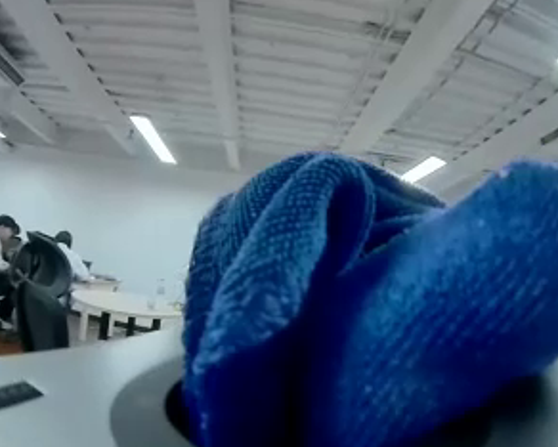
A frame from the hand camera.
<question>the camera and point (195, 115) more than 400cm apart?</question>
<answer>No.</answer>
